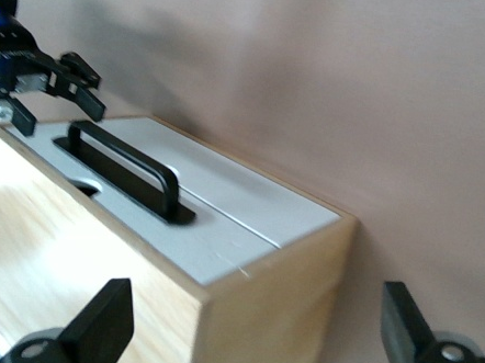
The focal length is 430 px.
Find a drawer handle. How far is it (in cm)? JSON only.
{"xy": [162, 202], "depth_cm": 35.4}
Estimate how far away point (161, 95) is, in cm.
58.9
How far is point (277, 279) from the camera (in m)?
0.326
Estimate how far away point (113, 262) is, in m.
0.309
